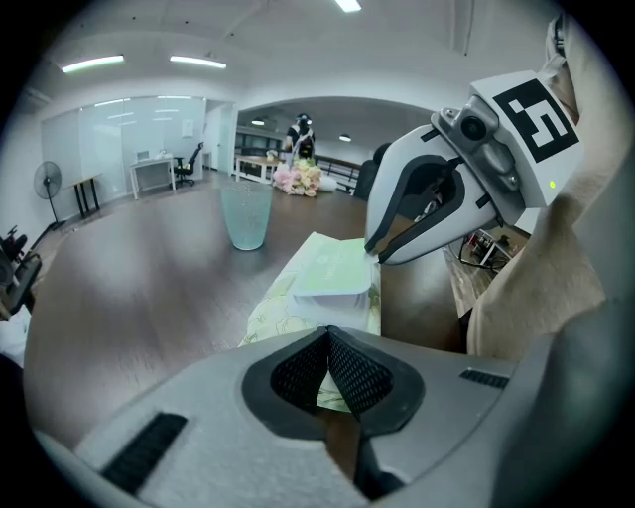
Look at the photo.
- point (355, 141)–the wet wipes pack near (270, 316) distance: 6430 millimeters.
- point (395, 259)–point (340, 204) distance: 564 millimeters.
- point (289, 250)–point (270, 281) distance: 83 millimeters.
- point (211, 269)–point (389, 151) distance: 245 millimeters.
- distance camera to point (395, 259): 105 millimeters.
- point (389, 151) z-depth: 99 millimeters.
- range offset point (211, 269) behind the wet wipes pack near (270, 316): 76 millimeters.
